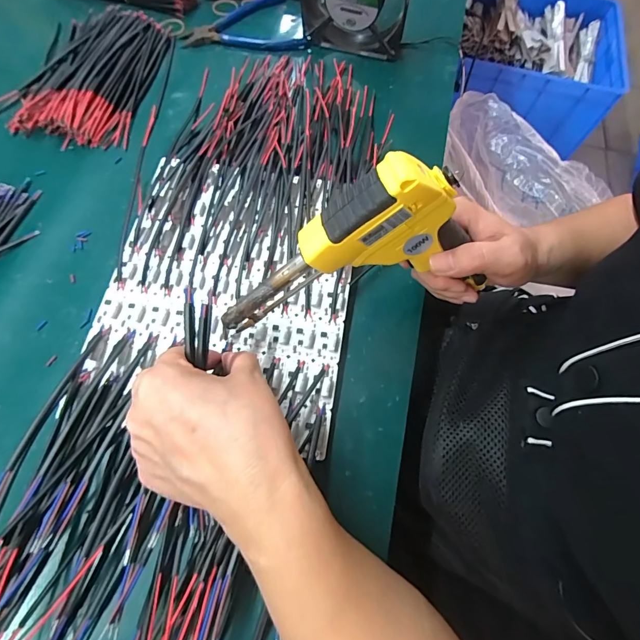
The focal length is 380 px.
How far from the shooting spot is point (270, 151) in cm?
35.6

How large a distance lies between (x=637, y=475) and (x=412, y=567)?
0.256 metres

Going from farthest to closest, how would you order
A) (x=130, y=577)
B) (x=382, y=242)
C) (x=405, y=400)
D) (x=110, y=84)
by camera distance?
(x=110, y=84)
(x=405, y=400)
(x=130, y=577)
(x=382, y=242)

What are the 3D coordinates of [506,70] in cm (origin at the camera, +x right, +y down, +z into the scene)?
(58.7, -78.9, 110.0)

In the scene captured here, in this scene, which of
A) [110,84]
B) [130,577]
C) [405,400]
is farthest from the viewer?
[110,84]

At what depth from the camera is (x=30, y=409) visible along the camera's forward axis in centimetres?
30.0

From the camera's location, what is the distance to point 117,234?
0.353 meters

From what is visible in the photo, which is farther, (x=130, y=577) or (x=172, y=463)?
(x=130, y=577)

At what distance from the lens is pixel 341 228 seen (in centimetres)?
20.5

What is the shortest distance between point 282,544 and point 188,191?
293mm

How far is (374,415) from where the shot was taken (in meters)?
0.298

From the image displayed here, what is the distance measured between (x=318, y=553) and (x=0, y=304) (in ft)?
1.056

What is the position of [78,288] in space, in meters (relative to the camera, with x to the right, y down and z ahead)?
(-0.208, -0.029, 0.337)

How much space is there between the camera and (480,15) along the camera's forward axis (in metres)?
1.357

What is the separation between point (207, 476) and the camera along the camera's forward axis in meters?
0.196

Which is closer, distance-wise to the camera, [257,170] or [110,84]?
[257,170]

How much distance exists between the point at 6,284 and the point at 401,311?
337mm

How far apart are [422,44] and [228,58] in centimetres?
24.6

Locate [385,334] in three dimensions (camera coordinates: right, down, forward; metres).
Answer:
(0.056, 0.010, 0.319)

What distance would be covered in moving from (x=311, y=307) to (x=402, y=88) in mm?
305

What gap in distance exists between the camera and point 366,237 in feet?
0.689

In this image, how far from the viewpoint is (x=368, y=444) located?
29.2cm

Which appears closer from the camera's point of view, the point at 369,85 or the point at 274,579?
the point at 274,579
